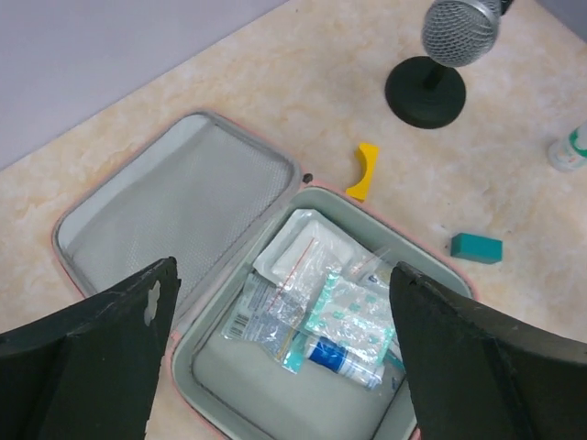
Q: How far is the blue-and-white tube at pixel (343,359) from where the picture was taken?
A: 407 mm.
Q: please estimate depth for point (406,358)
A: 128 mm.
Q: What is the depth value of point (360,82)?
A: 558 mm.
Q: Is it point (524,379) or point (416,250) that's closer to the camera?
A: Point (524,379).
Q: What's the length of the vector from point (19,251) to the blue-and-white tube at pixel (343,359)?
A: 397 mm.
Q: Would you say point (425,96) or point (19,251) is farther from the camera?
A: Point (425,96).
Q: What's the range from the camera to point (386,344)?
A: 414 mm.
